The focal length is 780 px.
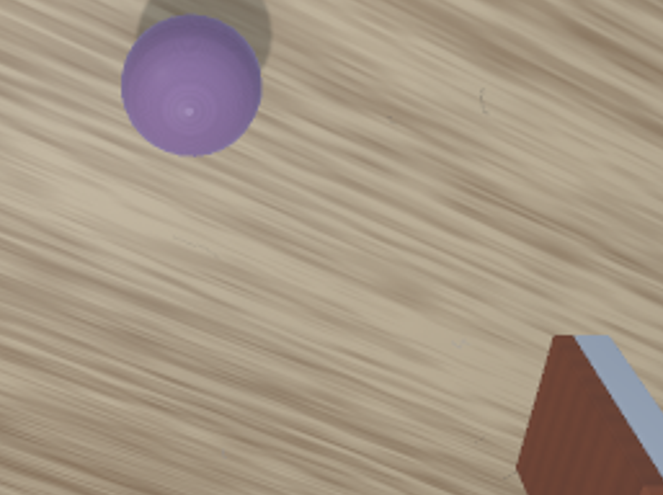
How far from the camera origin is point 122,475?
1.034 ft

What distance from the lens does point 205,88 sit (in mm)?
197

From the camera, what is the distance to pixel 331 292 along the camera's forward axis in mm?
282

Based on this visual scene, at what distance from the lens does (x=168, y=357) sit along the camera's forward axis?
288mm

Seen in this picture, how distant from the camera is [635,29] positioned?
0.246m

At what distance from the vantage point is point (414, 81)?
24.5cm

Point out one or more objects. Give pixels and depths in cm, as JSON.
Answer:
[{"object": "ball", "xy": [192, 86], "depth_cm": 19.6}]

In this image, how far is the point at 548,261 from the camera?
0.286m
